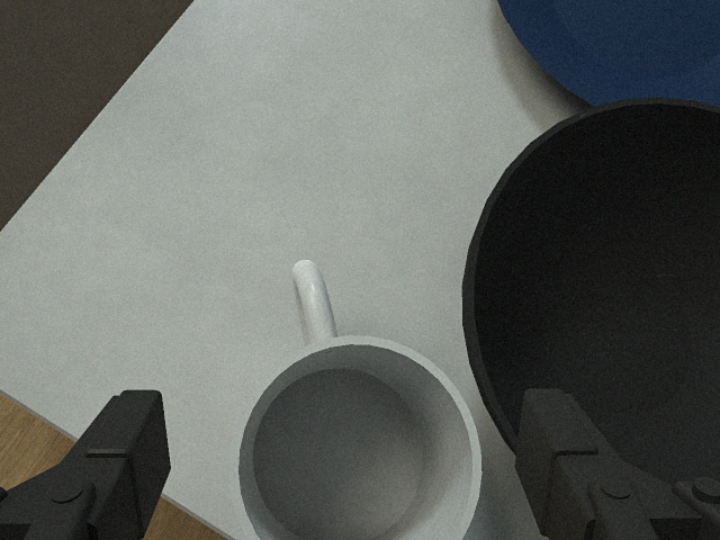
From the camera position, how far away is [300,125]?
0.313m

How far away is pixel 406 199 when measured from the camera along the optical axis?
309mm

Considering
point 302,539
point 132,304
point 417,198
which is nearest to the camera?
point 302,539

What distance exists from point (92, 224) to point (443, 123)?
179mm

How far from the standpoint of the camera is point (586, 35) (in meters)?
0.341

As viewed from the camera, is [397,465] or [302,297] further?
[397,465]

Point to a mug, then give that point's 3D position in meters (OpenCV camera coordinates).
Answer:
[352, 439], at (-0.003, 0.074, 0.273)

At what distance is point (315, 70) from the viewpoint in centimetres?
32.2

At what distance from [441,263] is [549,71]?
0.367 feet

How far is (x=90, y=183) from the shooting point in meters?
0.293

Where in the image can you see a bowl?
[608, 281]

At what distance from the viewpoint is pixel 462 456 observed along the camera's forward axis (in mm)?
211

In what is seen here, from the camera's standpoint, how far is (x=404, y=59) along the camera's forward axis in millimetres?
329

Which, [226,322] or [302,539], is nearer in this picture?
[302,539]

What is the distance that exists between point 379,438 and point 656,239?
169 millimetres

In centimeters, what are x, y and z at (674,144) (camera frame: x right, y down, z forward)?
(14.4, -5.7, 28.4)

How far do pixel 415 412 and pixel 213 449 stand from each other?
89 millimetres

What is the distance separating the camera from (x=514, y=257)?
0.290 m

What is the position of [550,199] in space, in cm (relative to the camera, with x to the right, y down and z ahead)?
(9.0, -3.3, 29.2)
